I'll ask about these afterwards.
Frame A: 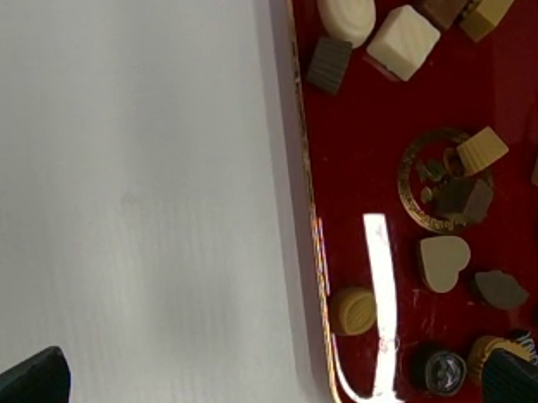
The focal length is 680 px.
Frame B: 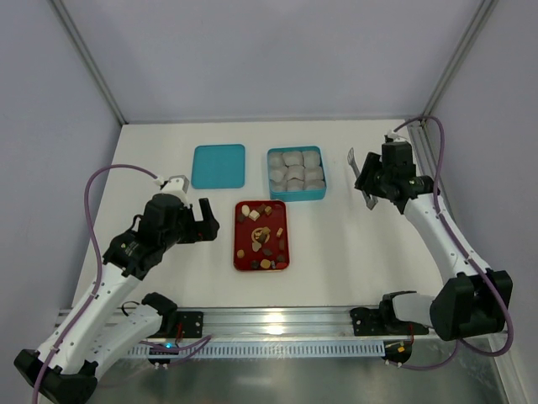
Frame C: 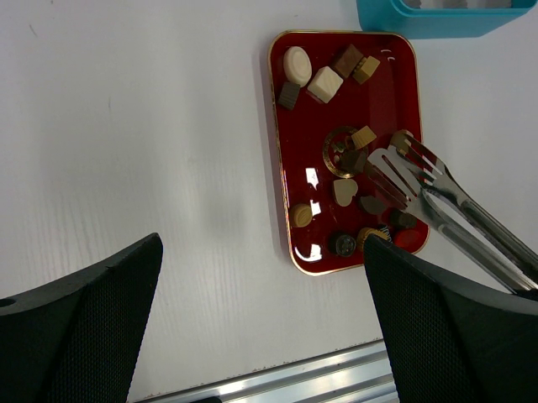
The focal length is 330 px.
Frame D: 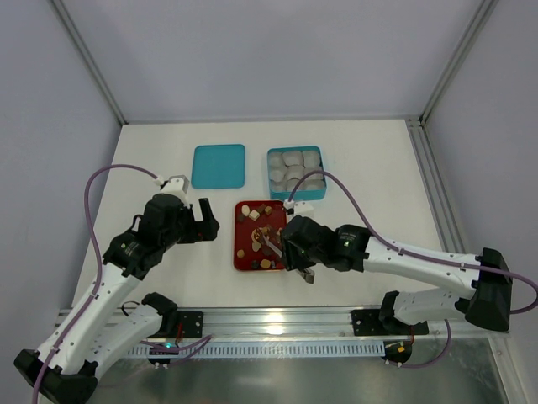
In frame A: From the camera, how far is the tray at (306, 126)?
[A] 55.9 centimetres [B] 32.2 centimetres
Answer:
[B]
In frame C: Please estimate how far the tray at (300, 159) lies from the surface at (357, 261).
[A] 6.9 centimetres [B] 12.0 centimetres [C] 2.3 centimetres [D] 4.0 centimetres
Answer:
[B]
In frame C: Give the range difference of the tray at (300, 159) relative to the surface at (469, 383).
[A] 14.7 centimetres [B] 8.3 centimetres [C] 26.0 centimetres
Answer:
[C]
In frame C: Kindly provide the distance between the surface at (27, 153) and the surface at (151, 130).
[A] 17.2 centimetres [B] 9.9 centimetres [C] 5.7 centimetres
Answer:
[B]
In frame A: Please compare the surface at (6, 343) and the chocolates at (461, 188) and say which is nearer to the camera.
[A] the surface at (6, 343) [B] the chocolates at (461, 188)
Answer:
[A]
